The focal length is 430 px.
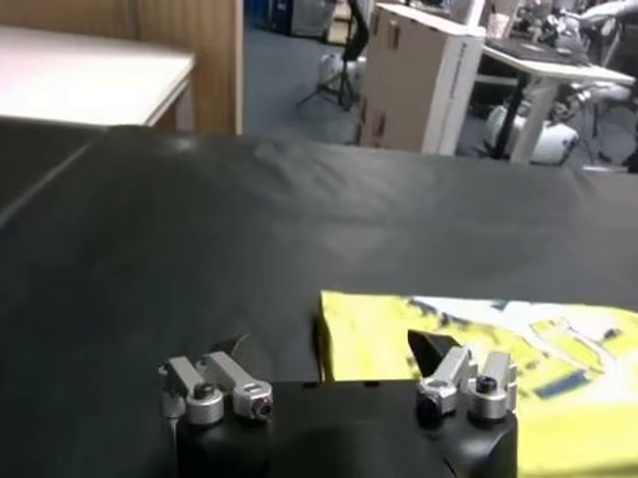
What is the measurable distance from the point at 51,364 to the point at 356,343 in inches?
7.72

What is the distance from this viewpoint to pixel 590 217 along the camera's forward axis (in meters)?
0.520

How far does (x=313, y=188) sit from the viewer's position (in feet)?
1.632

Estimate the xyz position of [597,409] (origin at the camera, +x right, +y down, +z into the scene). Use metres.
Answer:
(0.170, 0.104, 0.259)

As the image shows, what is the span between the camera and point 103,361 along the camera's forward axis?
27.1cm

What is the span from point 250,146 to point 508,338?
1.320 ft

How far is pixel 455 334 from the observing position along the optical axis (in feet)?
1.007

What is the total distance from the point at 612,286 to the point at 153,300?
0.416 meters

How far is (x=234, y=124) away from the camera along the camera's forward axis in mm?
1106

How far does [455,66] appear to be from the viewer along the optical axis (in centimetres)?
116.5

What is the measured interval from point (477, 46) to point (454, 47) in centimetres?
6.8

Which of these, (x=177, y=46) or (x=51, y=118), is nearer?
(x=51, y=118)

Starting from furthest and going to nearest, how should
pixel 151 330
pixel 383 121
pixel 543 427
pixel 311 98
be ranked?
pixel 311 98
pixel 383 121
pixel 151 330
pixel 543 427

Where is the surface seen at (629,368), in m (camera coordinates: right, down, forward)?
(0.221, 0.092, 0.302)

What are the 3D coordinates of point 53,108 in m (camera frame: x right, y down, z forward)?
(-0.402, -0.198, 0.638)

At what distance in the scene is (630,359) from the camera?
0.310 meters

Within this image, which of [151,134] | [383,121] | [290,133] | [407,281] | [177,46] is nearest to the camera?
[407,281]

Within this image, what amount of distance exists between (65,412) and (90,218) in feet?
0.692

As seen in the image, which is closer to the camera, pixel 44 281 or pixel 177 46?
pixel 44 281

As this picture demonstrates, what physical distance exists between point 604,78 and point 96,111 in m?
1.457

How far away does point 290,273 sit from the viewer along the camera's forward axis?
0.368 meters

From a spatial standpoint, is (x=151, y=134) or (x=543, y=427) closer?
(x=543, y=427)

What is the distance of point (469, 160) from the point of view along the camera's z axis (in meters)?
0.624
